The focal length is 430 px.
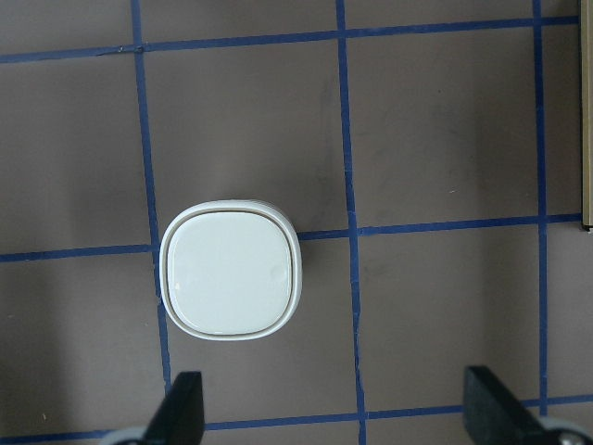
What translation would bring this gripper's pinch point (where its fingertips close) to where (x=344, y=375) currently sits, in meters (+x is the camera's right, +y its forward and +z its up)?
(0.043, 0.387, -0.138)

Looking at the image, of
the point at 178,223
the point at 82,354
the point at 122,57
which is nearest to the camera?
the point at 178,223

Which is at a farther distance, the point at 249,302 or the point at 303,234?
the point at 303,234

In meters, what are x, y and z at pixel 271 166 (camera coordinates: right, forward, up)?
(-0.037, 0.521, 0.065)

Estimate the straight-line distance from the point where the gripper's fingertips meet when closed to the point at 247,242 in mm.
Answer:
246

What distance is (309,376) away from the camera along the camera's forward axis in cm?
54.6

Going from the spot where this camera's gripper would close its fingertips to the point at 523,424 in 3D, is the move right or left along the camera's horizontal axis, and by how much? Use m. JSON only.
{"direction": "right", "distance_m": 0.047}

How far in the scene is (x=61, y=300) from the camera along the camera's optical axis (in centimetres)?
53.3

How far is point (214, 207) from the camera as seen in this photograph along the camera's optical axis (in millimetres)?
391

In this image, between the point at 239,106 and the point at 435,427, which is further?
the point at 435,427

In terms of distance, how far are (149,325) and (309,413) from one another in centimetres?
23.3

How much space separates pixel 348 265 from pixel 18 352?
17.02 inches

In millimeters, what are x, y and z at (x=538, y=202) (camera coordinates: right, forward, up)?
(294, 531, 21)

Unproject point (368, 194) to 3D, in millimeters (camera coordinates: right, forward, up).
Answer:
(81, 527, 31)

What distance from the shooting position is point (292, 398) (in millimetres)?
548

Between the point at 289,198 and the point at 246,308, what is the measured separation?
0.546 feet

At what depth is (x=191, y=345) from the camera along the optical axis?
0.542 meters

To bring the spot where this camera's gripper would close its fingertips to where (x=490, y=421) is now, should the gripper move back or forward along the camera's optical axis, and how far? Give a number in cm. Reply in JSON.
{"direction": "back", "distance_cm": 3.5}

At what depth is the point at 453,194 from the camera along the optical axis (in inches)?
20.81

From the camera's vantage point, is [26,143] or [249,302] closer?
[249,302]

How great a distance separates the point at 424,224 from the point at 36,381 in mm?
532

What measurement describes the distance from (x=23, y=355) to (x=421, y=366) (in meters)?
0.506

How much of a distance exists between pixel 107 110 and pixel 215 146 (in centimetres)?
13.5

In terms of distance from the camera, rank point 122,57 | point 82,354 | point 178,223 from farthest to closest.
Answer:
point 82,354 → point 122,57 → point 178,223

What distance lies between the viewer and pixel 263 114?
20.29 inches

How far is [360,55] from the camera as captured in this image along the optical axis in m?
0.511

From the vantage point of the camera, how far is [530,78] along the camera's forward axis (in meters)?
0.516
